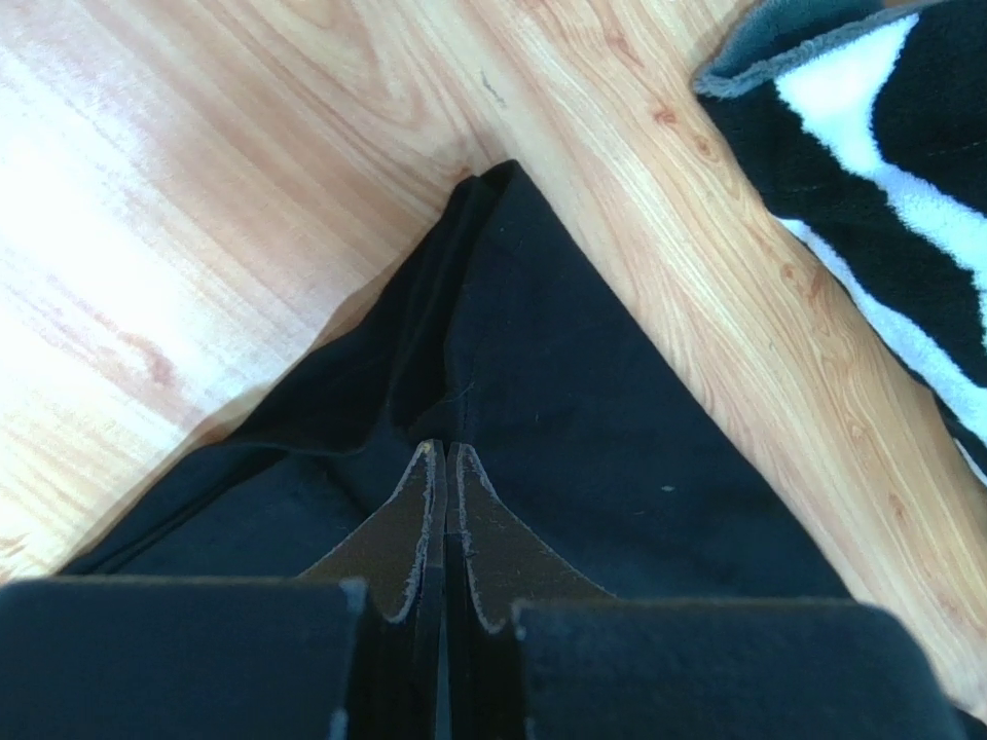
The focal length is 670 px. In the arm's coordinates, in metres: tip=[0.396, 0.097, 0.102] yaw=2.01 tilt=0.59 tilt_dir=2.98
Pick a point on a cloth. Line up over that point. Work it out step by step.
Cloth: pixel (905, 116)
Spot straight below the gripper: (357, 337)
Error right in the image: about 0.167 m
Error up in the image: about 0.072 m
Image right, in the arm's axes = (cos(yaw), sin(yaw)) = (cos(2.01), sin(2.01)) = (-0.425, 0.905)
Image up, in the arm's axes = (-sin(yaw), cos(yaw)) = (-0.905, -0.425)
Move = error right * image right + error up * image up = 0.167 * (-0.425, 0.905) + 0.072 * (-0.905, -0.425) = (-0.136, 0.121) m
Target = tip + move = (0.396, 0.097) + (-0.136, 0.121) = (0.260, 0.218) m
Distance to move = sqrt((-0.136)^2 + 0.121^2) = 0.182 m
Already lined up (within 0.02 m)? 0.182 >= 0.02, so no
